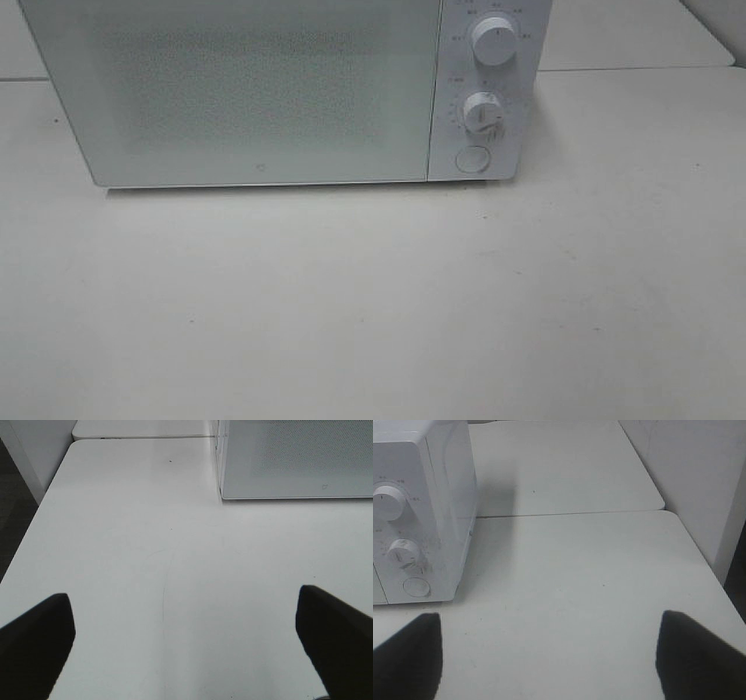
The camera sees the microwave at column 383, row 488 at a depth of 42 centimeters.
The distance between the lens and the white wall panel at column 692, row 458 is 67 centimeters.
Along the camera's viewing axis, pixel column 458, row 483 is 58 centimeters out.
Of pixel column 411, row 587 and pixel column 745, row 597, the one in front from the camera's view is pixel column 411, row 587.
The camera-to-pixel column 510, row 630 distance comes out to 52 centimeters.
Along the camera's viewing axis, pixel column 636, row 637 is 51 centimeters out.
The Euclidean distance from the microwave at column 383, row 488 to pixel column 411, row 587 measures 16 centimeters.
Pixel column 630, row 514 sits 76 centimeters from the camera.
